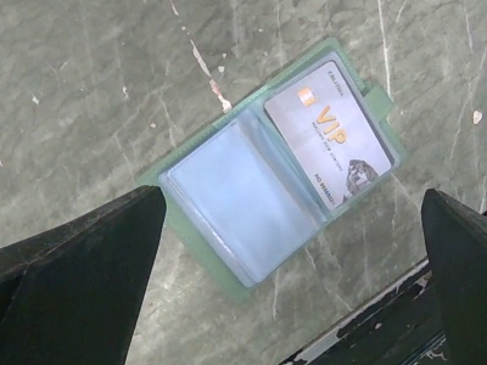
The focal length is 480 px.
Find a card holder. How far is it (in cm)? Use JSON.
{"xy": [242, 196], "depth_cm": 29.9}
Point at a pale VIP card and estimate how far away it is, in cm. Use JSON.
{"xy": [324, 125], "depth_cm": 31.3}
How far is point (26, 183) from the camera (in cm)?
26.3
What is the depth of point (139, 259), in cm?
12.7
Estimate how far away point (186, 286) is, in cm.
29.9
